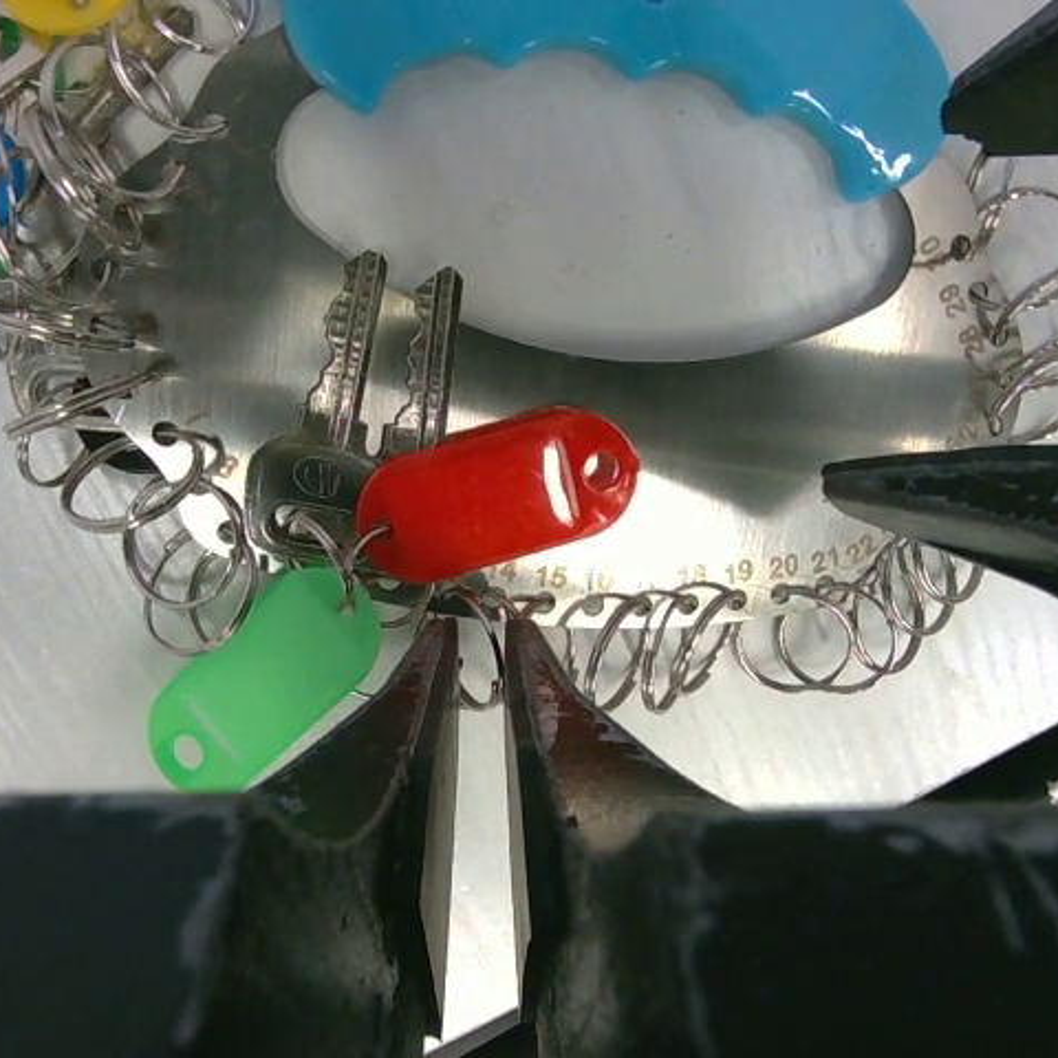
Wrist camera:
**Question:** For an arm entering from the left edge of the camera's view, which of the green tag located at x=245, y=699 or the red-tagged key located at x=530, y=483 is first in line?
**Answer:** The green tag

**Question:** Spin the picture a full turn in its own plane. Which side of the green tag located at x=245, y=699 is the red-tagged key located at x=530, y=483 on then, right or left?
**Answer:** Right

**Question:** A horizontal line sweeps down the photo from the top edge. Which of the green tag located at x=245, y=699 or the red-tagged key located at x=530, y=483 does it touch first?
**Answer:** The red-tagged key

